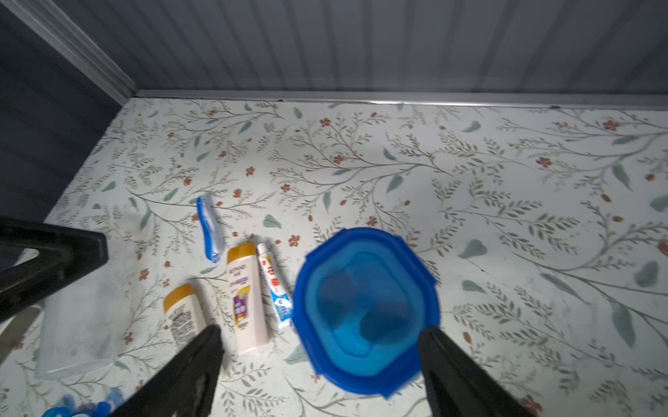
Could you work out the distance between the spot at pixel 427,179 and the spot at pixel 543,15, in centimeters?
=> 21.3 centimetres
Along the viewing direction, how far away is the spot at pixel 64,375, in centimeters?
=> 30.0 centimetres
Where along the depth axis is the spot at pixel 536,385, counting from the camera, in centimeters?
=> 23.0 centimetres
